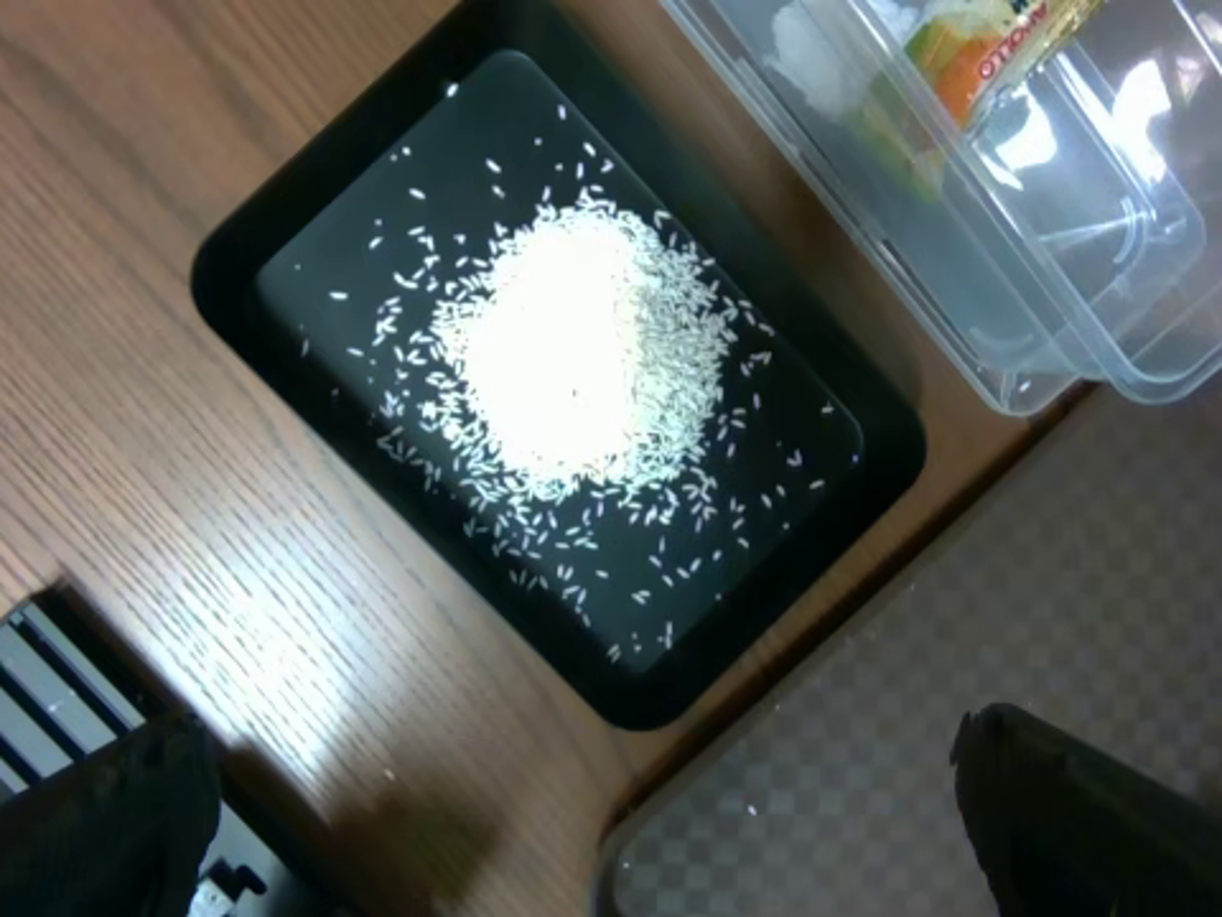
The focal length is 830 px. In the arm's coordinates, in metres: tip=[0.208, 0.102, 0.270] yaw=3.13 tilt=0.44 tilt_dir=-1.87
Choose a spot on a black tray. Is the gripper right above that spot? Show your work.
Black tray: at (505, 92)
Going straight down, the gripper lands at: (499, 510)
Gap right in the image ≈ 0.001 m
Gap up in the image ≈ 0.185 m
Image right, in the arm's axes = (cos(yaw), sin(yaw)) = (cos(3.13), sin(3.13)) = (-1.000, 0.012)
Image up, in the arm's axes = (-sin(yaw), cos(yaw)) = (-0.012, -1.000)
Move = gap right * image right + gap up * image up = 0.001 * (-1.000, 0.012) + 0.185 * (-0.012, -1.000) = (-0.003, -0.185) m
Goal = tip + move = (0.208, 0.102) + (-0.003, -0.185) = (0.205, -0.083) m
Length of the move = sqrt((-0.003)^2 + (-0.185)^2) = 0.185 m
Lined up (within 0.02 m)? 0.185 >= 0.02, so no
